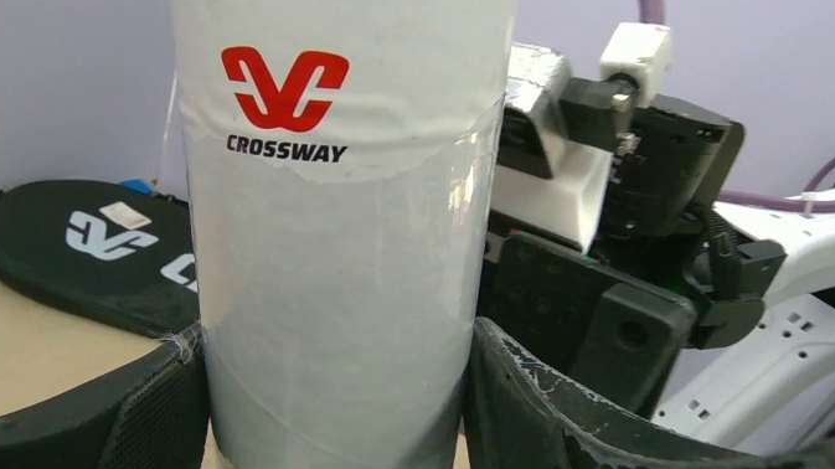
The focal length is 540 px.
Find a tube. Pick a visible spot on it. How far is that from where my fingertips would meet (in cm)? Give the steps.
Where the fingertips would meet: pixel (352, 329), depth ≈ 14.8 cm
Tube: pixel (344, 32), depth ≈ 7.6 cm
Forward = object depth - fingertip depth = 7.6 - 14.8 = -7.2 cm
Right of the fingertips ≈ 0.3 cm
Down from the fingertips ≈ -5.4 cm
Straight-line distance = sqrt(forward^2 + right^2 + down^2) = sqrt((-7.2)^2 + 0.3^2 + (-5.4)^2) = 9.0 cm
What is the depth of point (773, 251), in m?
0.276
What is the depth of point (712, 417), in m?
0.427
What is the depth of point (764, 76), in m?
0.677
